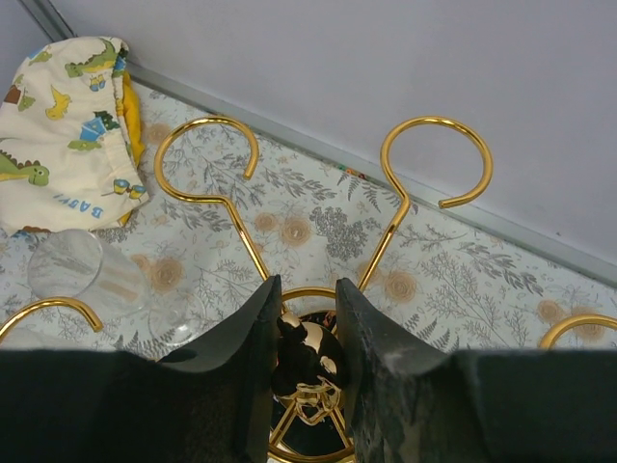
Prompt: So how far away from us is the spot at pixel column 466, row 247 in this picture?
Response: 47.0 cm

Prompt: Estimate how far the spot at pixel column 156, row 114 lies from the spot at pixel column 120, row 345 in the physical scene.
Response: 33.9 cm

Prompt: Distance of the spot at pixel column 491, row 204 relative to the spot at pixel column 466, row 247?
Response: 7.3 cm

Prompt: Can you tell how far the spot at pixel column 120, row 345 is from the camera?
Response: 44.1 cm

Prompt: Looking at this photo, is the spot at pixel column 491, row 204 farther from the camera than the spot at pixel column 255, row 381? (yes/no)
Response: yes

